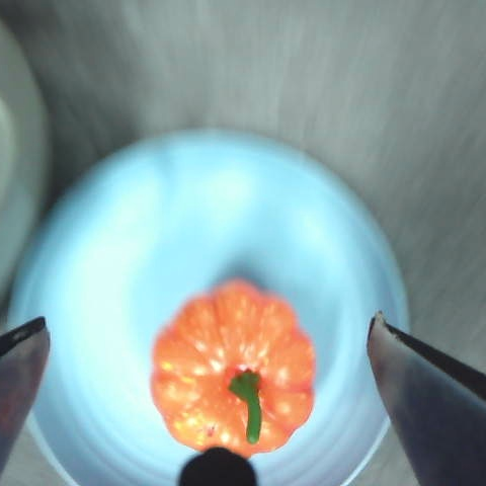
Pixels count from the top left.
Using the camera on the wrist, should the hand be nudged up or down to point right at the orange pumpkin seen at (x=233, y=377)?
Down.
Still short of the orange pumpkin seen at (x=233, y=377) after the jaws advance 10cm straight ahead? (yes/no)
No.
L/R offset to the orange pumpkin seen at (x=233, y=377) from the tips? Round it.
Right 1cm.
